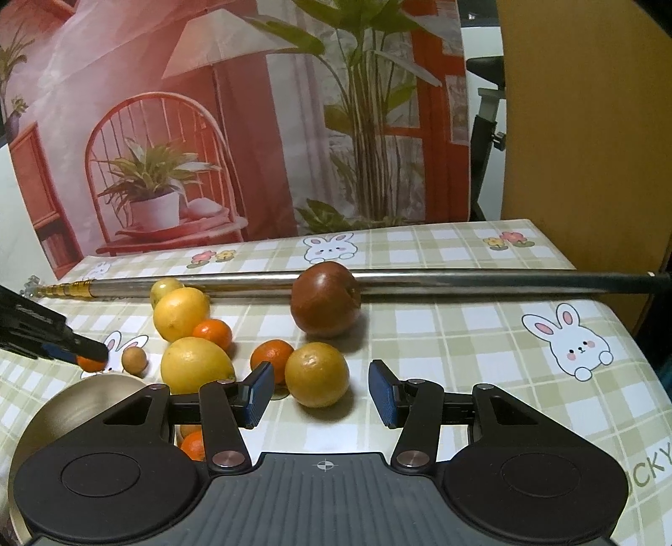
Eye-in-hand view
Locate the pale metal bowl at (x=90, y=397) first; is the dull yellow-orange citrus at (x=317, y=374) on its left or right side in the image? right
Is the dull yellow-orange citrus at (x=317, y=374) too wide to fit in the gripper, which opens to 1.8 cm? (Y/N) Y
